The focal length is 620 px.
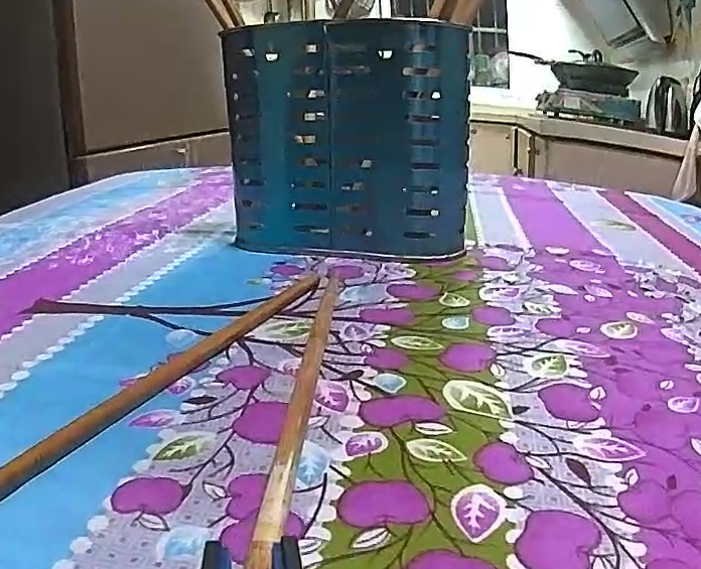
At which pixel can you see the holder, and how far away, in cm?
(351, 142), 34.7 cm

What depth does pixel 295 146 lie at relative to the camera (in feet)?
1.165

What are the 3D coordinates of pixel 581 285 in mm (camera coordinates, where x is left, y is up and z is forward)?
(-130, 4, 331)

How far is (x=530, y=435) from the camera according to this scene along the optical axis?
0.593 ft

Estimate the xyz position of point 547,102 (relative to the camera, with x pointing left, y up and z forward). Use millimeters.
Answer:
(-745, 703, 2179)

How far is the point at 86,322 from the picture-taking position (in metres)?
0.267

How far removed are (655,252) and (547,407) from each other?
0.957ft

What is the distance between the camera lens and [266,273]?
0.335 meters

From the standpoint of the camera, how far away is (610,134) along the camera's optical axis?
1601 millimetres

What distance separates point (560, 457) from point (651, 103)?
2055 mm

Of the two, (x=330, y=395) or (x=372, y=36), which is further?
(x=372, y=36)

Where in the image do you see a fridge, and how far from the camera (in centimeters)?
(129, 11), 99.7 centimeters

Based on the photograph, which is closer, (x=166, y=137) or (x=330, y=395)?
(x=330, y=395)

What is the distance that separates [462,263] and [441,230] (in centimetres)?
2.3

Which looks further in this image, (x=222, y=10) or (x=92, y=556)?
(x=222, y=10)

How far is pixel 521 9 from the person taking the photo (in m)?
3.325

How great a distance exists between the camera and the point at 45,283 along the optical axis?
1.091 ft

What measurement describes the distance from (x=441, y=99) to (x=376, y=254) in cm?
9.9

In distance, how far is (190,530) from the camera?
0.136 metres
